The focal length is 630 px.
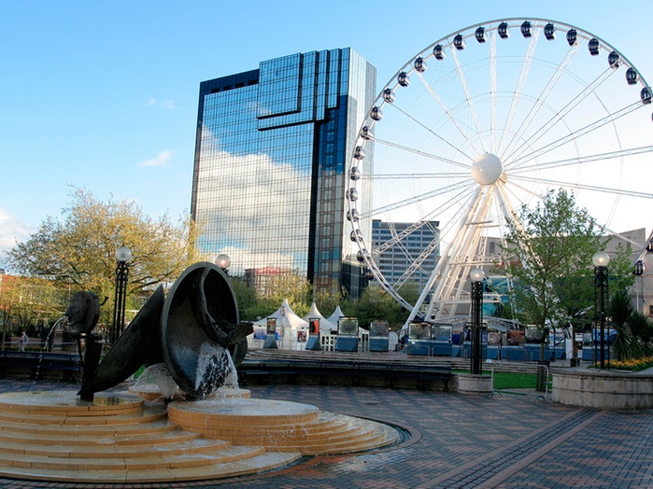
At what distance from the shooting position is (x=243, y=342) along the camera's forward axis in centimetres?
1386

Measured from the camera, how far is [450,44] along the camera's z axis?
122 feet

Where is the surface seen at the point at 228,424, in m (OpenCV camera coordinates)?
(-1.55, 2.84, 10.03)

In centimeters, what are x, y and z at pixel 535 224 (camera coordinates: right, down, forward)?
(846, -81, 2547)

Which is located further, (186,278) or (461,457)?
(186,278)

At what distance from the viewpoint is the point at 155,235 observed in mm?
35120

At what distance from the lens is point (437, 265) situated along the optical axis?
141 feet

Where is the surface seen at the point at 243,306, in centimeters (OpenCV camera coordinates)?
(-1043, 780, 7961)

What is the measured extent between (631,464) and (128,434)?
7.55 metres

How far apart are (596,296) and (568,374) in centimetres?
781

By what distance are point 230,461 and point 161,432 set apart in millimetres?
1433

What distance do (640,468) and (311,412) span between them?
16.9 feet

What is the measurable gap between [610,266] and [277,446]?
2441 centimetres

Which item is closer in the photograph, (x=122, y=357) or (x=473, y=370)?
(x=122, y=357)

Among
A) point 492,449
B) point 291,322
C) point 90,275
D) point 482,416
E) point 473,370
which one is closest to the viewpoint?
point 492,449

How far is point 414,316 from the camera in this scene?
45032 millimetres

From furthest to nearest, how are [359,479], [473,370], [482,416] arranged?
[473,370] → [482,416] → [359,479]

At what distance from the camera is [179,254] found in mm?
35287

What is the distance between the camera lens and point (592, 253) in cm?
2479

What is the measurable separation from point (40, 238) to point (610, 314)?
28386 mm

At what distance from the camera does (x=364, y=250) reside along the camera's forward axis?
42996mm

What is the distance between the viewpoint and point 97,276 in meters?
31.9

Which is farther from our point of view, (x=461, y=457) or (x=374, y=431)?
(x=374, y=431)
